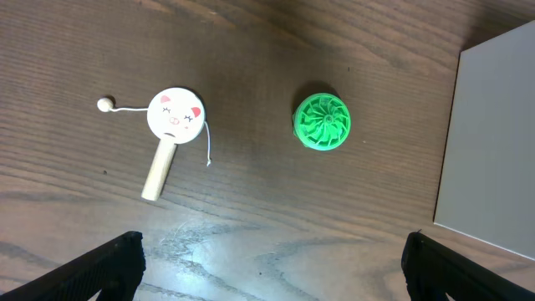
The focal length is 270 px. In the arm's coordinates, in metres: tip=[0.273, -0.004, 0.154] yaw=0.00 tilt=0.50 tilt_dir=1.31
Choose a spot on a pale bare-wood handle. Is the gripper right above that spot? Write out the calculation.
Pale bare-wood handle: pixel (165, 149)
Spot straight below the gripper: (243, 191)
Offset right in the picture ≈ -0.070 m
Offset up in the picture ≈ 0.038 m
Picture right, in the arm's axes = (cos(yaw), sin(yaw)) = (cos(0.00), sin(0.00)) = (1.000, 0.000)
Picture up, in the arm's axes = (-sin(yaw), cos(yaw)) = (0.000, 1.000)
Move = offset right · picture right + offset up · picture up = -0.070 · (1.000, 0.000) + 0.038 · (0.000, 1.000) = (-0.070, 0.038) m
New position = tip + move = (0.273, -0.004) + (-0.070, 0.038) = (0.203, 0.034) m
Distance to move = √((-0.070)² + 0.038²) = 0.080 m
Lined up (within 0.02 m)? 0.080 ≥ 0.02, so no
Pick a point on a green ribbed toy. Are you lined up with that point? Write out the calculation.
Green ribbed toy: pixel (322, 118)
Spot straight below the gripper: (243, 191)
Offset right in the picture ≈ 0.066 m
Offset up in the picture ≈ 0.067 m
Picture right, in the arm's axes = (cos(yaw), sin(yaw)) = (cos(0.00), sin(0.00)) = (1.000, 0.000)
Picture up, in the arm's axes = (-sin(yaw), cos(yaw)) = (0.000, 1.000)
Move = offset right · picture right + offset up · picture up = 0.066 · (1.000, 0.000) + 0.067 · (0.000, 1.000) = (0.066, 0.067) m
New position = tip + move = (0.273, -0.004) + (0.066, 0.067) = (0.339, 0.063) m
Distance to move = √(0.066² + 0.067²) = 0.094 m
Lined up (within 0.02 m)? 0.094 ≥ 0.02, so no
